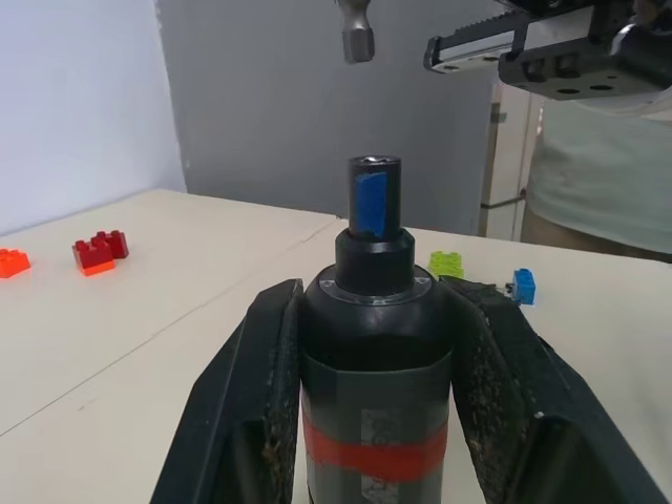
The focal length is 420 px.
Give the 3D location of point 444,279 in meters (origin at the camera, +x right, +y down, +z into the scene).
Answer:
(0.025, 0.005, 0.094)

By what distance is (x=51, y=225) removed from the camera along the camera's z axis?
0.59 metres

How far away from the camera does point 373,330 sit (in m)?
0.08

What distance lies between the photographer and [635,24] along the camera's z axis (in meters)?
0.09

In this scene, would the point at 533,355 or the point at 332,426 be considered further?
the point at 332,426

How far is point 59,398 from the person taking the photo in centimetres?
27.0

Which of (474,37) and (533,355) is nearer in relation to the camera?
(533,355)

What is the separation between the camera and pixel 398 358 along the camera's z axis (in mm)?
77

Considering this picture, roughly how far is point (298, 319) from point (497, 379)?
0.128 feet

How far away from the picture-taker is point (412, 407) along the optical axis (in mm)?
81

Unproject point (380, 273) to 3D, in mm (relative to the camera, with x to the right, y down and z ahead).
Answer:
(9, 3, 79)

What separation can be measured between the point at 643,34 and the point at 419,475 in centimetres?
11.0

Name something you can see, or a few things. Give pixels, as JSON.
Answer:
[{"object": "socket", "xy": [375, 167]}]

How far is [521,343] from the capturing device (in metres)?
0.07

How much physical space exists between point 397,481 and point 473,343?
0.117ft

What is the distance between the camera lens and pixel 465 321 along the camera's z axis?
0.262ft

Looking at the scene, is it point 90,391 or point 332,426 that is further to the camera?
point 90,391
